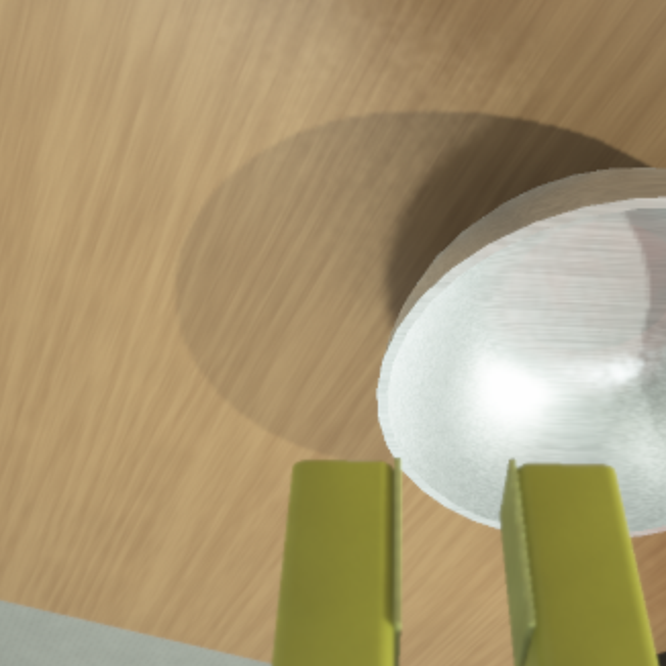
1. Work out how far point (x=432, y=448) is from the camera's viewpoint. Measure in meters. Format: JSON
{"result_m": 0.289}
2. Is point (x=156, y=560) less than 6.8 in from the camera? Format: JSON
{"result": false}
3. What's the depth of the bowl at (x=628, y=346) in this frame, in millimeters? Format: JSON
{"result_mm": 303}
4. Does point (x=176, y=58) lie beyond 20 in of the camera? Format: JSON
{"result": false}
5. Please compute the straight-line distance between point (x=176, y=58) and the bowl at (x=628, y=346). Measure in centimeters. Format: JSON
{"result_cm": 17.2}
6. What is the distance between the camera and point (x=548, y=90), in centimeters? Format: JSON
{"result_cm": 24.6}
